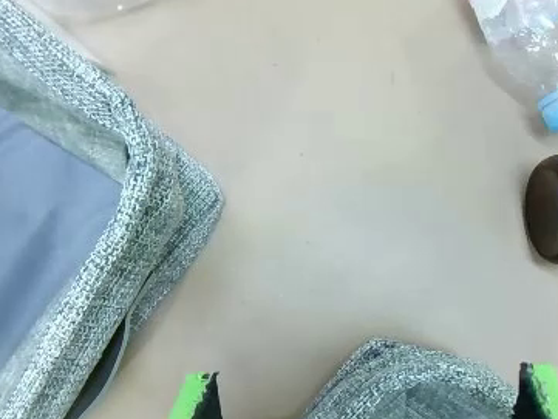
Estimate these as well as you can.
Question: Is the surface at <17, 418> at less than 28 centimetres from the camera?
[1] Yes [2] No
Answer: 1

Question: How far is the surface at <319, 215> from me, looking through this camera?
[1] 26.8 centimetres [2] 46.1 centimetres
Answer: 1

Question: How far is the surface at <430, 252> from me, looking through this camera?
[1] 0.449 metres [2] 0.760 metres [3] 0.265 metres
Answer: 3

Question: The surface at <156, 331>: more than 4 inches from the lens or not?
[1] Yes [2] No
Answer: 1

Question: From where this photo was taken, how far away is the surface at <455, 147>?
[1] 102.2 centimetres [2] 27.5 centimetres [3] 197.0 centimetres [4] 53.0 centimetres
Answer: 2

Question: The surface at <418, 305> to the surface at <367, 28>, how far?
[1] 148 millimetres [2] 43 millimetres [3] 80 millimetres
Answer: 1

